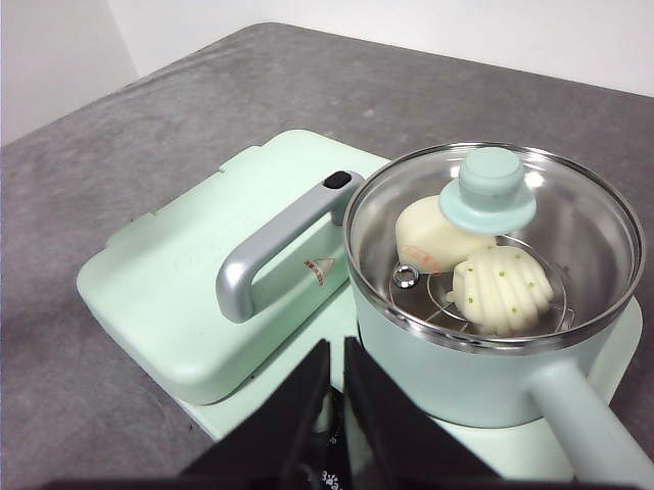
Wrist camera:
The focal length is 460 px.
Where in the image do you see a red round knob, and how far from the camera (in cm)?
not in the image
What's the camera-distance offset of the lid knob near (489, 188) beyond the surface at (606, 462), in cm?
3.6 centimetres
